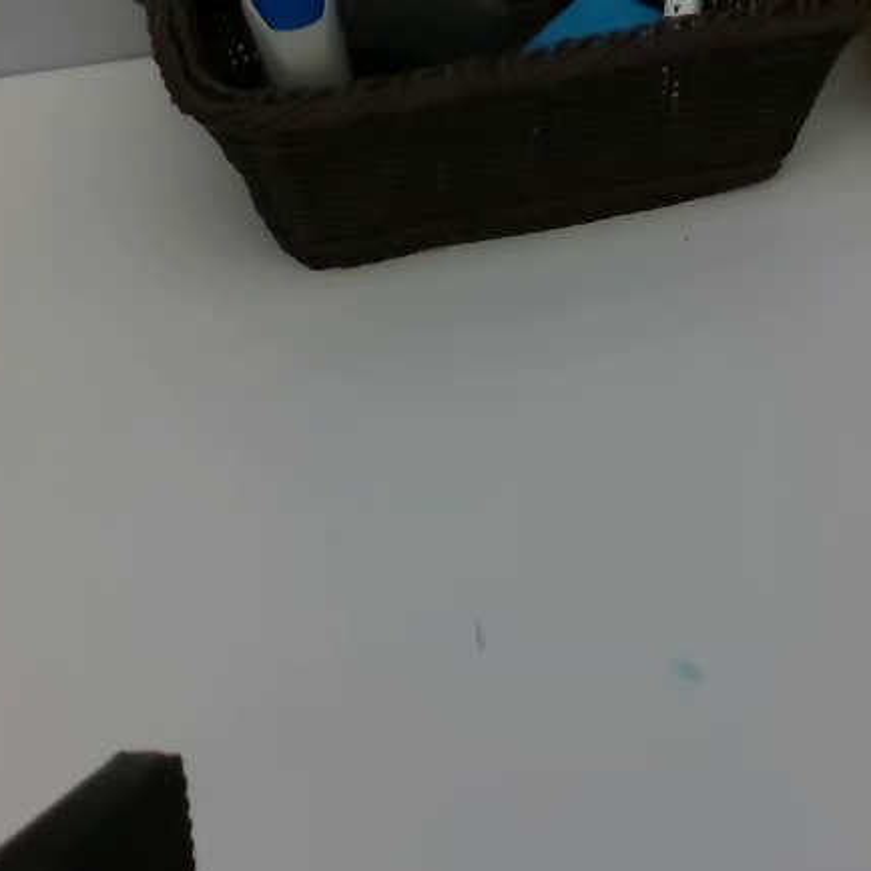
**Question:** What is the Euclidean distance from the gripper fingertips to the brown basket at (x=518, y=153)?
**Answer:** Approximately 39.9 centimeters.

